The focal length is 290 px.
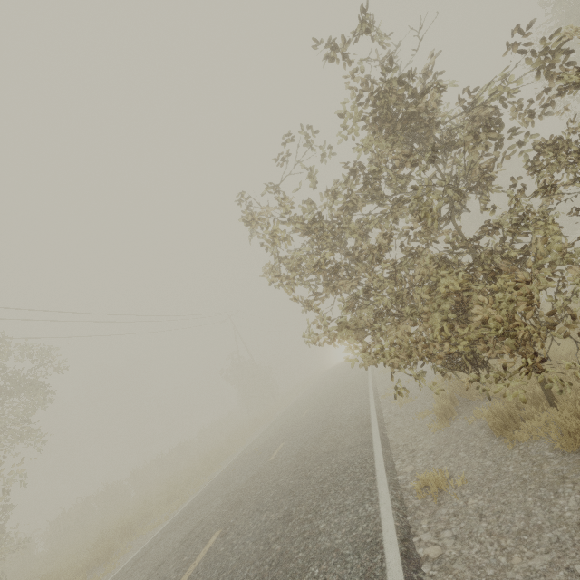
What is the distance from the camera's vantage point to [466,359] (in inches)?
166

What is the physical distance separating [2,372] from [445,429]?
14.7 m

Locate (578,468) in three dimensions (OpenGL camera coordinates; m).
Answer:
(3.27, -2.02, -3.28)

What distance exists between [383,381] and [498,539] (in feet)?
36.3

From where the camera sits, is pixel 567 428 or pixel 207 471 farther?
pixel 207 471

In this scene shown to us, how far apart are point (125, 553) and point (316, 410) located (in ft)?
27.6

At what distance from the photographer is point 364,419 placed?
28.8 feet

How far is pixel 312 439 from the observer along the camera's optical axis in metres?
9.30

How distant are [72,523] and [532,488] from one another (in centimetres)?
2372

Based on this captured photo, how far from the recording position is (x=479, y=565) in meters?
2.79

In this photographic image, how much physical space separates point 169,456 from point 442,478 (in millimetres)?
24615

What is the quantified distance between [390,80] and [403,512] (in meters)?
5.64

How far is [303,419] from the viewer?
529 inches

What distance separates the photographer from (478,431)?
5129 millimetres

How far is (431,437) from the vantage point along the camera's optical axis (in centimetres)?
583

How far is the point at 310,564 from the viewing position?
369cm

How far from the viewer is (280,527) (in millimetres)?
4895

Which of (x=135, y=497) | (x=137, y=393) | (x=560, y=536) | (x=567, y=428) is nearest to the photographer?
(x=560, y=536)

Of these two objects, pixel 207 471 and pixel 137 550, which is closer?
pixel 137 550

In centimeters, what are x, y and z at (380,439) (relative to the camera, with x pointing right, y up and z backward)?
(209, -346, -672)

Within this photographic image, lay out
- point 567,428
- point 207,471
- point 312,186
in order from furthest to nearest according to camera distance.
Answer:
point 207,471 → point 312,186 → point 567,428
